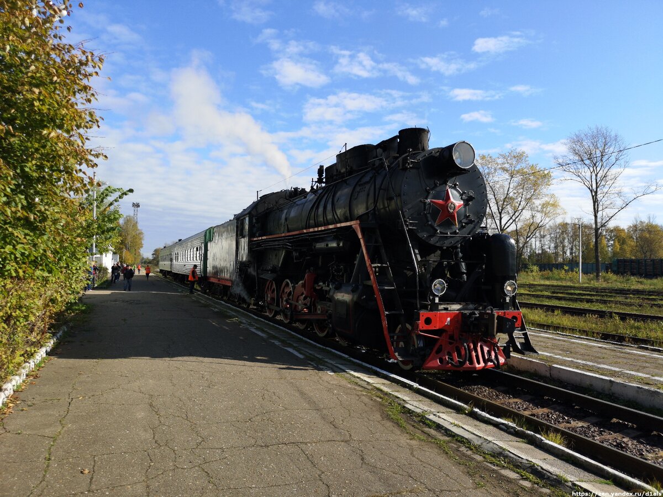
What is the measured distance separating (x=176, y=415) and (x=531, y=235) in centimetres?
4132

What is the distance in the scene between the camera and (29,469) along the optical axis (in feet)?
10.8

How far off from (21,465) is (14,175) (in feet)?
11.1

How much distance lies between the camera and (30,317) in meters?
5.58

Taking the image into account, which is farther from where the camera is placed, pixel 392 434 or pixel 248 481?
pixel 392 434

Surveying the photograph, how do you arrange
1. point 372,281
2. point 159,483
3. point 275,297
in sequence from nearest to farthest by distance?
point 159,483 → point 372,281 → point 275,297

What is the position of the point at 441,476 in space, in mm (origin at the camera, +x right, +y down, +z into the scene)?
(911, 1898, 3455)

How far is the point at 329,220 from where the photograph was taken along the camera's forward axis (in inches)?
361

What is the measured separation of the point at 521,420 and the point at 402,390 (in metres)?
1.51

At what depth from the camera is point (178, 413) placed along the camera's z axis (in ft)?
15.0

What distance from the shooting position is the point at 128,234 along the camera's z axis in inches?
3024

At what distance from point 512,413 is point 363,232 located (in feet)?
11.8

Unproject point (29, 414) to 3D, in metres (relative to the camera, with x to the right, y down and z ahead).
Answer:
(-3.20, 1.76, 4.41)

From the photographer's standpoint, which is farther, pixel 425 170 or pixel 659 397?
pixel 425 170

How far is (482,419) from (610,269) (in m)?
56.5

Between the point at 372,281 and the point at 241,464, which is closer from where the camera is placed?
the point at 241,464

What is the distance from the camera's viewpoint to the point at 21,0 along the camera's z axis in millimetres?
4453

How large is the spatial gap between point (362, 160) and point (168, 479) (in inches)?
290

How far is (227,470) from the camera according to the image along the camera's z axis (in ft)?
11.2

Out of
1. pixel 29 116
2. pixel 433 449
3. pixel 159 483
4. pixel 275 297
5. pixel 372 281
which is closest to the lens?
pixel 159 483

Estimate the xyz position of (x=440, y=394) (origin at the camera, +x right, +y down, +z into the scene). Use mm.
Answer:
(1484, 1997, 5684)

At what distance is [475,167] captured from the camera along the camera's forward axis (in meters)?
7.74

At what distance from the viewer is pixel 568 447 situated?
14.3ft
